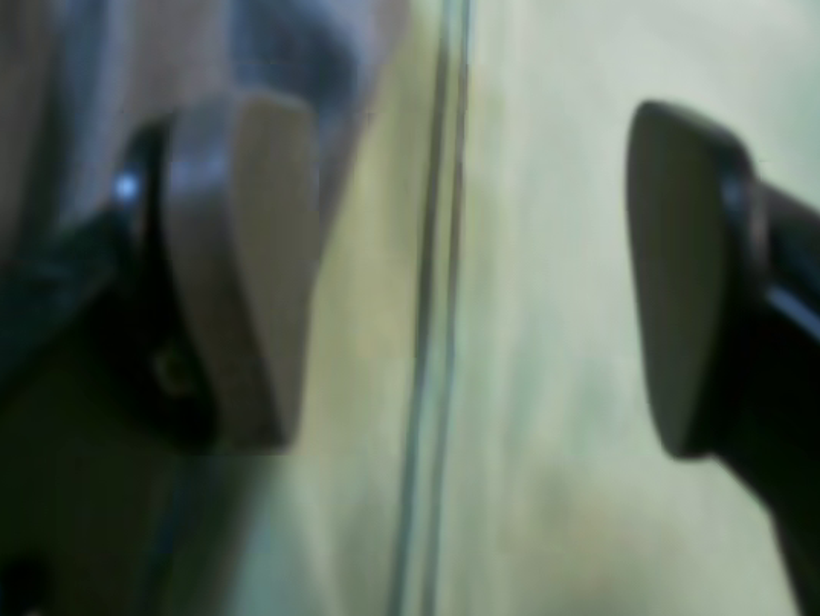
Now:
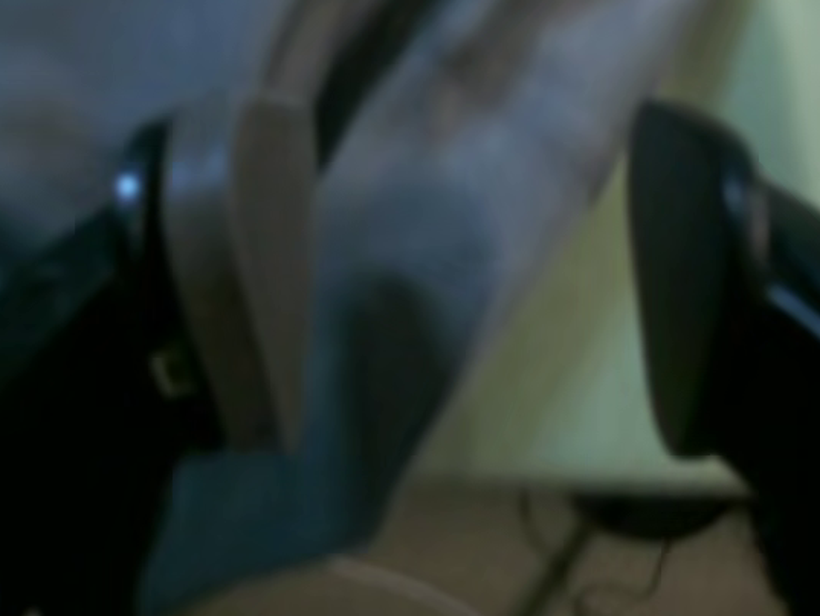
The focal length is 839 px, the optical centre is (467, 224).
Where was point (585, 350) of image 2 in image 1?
out of view
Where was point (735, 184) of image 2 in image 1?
on the gripper
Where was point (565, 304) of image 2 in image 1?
out of view
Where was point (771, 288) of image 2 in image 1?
on the gripper
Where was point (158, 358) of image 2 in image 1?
on the gripper
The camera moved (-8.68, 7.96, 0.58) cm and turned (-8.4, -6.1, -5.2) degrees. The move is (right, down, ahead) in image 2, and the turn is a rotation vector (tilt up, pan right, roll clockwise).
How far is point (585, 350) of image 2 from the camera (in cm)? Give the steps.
In image 1: out of view, so can't triangulate
Depth by eye ≈ 16.7 cm
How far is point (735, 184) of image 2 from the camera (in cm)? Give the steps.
In image 1: it moves with the camera, so can't triangulate
Depth by eye ≈ 8.5 cm
